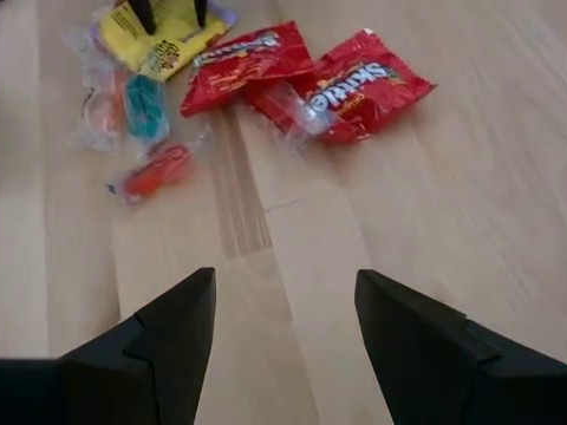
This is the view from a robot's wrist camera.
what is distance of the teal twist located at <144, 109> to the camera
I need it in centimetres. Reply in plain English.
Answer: The depth is 24.1 centimeters.
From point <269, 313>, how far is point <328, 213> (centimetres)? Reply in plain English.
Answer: Approximately 6.2 centimeters.
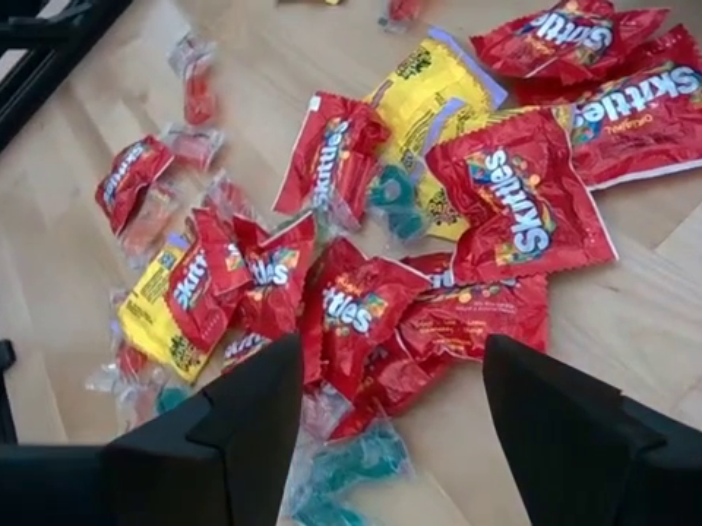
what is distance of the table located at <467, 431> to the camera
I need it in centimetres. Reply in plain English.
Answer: The depth is 21.4 centimeters.
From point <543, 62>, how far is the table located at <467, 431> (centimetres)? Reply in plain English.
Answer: Approximately 18.8 centimeters.
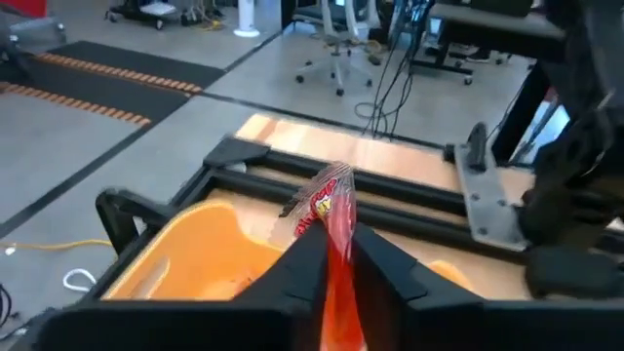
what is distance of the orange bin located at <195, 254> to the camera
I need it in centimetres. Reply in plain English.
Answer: The depth is 22.7 centimeters.
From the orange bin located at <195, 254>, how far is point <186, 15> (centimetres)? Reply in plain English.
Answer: Approximately 381.3 centimeters.
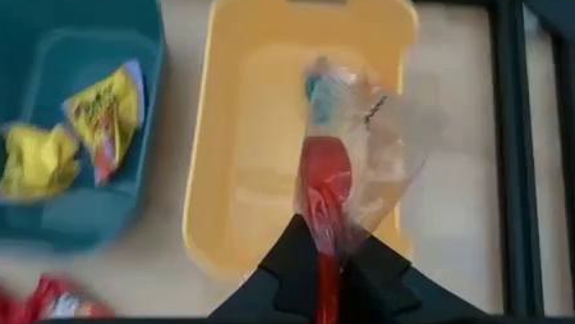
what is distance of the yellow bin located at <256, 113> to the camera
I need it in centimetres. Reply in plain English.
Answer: The depth is 34.7 centimeters.
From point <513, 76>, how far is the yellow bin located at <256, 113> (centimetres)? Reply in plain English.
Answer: Approximately 21.9 centimeters.
